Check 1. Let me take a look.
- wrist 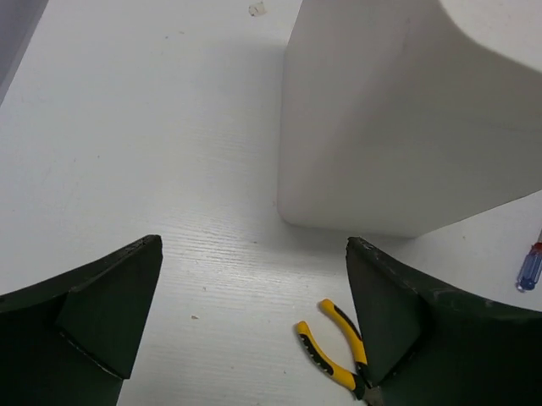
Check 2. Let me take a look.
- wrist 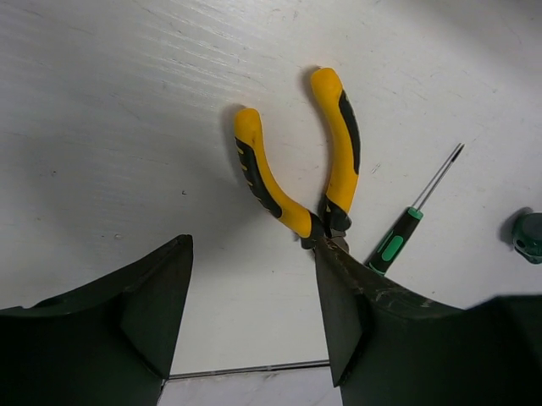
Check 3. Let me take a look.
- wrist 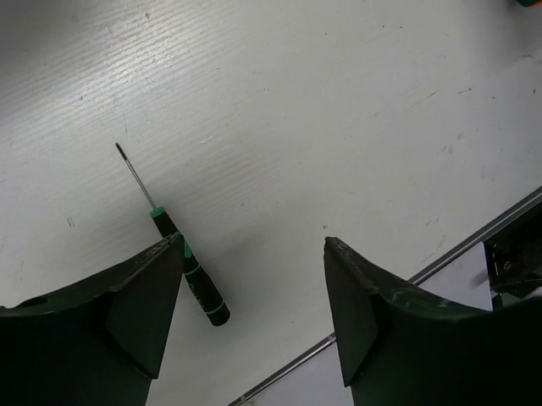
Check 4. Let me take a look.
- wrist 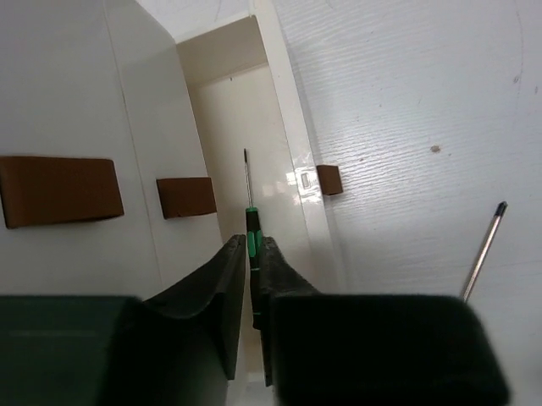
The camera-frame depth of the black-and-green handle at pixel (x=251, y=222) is 28.9 centimeters.
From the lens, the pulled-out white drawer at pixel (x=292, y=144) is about 21.1 centimeters away.
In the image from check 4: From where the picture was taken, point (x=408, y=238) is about 26.0 centimeters away.
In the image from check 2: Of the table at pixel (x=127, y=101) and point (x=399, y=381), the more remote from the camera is the table at pixel (x=127, y=101).
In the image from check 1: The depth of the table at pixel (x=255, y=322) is 34.6 centimeters.
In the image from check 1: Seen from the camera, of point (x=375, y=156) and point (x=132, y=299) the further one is point (x=375, y=156).
